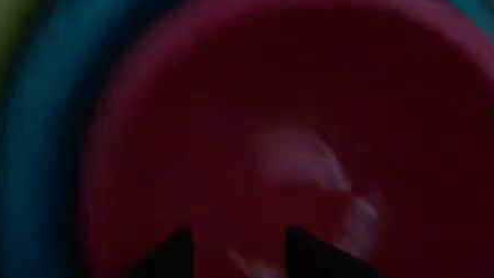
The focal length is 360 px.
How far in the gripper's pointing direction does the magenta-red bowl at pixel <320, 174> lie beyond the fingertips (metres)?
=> 0.050 m.
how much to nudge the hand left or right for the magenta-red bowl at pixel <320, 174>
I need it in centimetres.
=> Right by 3.7 cm.
